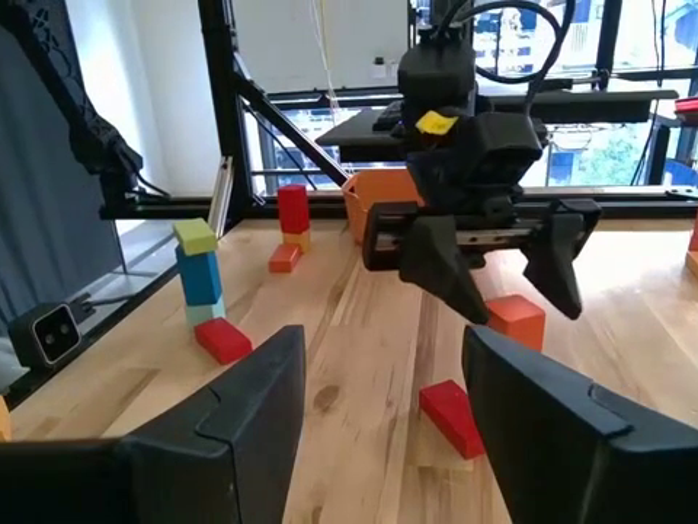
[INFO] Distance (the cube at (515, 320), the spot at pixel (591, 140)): 350.0 cm
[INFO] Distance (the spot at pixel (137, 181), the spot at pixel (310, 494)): 75.5 cm
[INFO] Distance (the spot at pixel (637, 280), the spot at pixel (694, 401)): 20.6 cm
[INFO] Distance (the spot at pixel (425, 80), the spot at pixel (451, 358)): 22.8 cm
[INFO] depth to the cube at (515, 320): 29.7 cm
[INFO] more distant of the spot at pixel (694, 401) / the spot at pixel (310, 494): the spot at pixel (694, 401)
